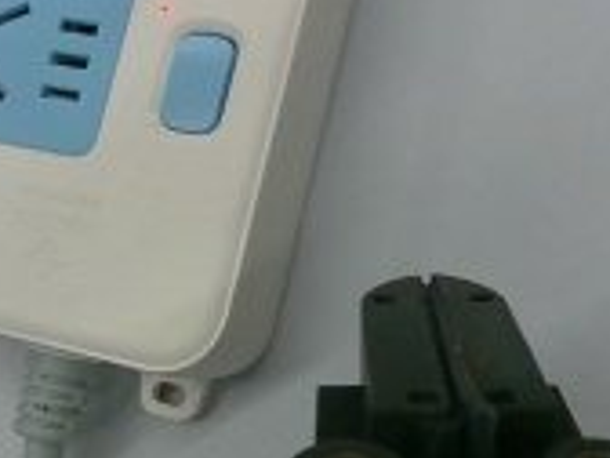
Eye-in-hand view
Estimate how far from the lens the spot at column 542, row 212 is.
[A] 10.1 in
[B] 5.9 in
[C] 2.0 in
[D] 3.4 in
[B]
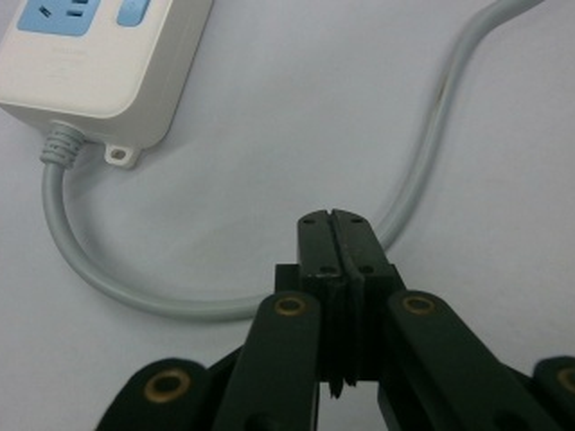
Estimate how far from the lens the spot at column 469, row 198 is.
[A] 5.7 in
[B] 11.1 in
[A]
